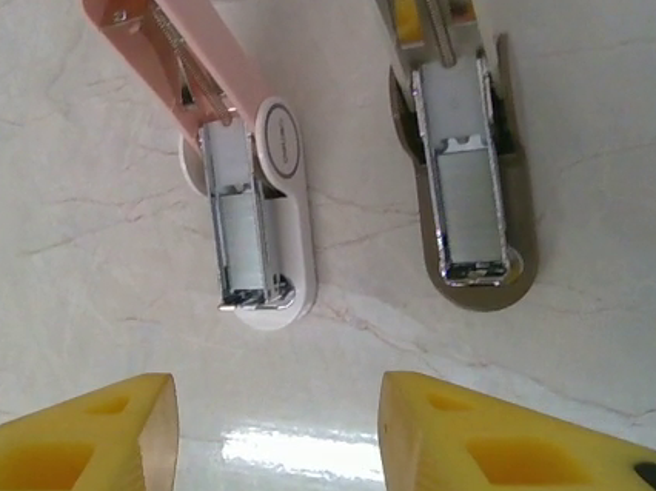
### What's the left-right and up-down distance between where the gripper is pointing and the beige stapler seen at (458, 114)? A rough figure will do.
right: 4cm, then up: 2cm

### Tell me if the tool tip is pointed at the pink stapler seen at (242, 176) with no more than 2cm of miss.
yes

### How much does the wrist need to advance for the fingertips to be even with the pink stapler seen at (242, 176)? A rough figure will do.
8cm

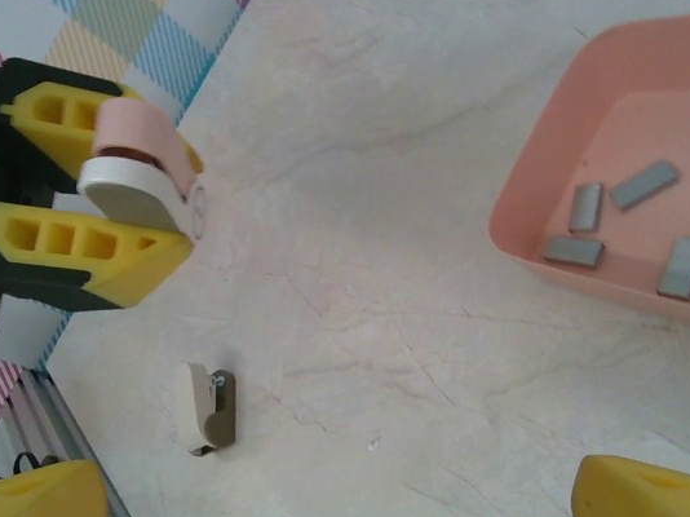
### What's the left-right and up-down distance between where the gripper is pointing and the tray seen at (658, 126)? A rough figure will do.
right: 17cm, then up: 4cm

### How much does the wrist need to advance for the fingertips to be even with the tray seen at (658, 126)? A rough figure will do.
20cm

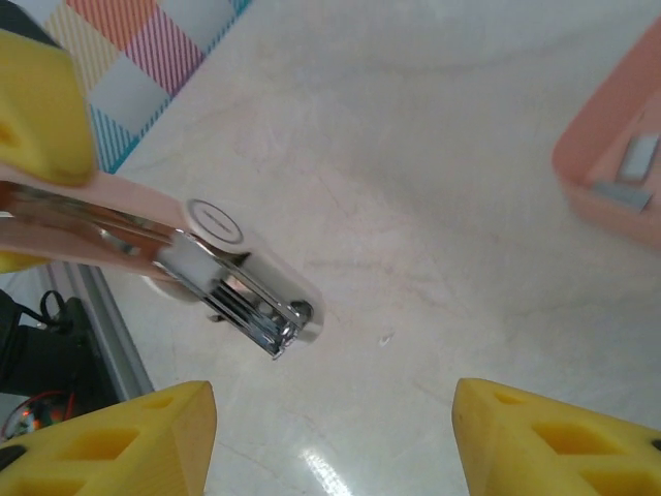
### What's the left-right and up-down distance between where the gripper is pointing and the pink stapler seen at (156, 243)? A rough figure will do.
left: 5cm, then up: 2cm

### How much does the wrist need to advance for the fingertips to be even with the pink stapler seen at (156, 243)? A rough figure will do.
5cm

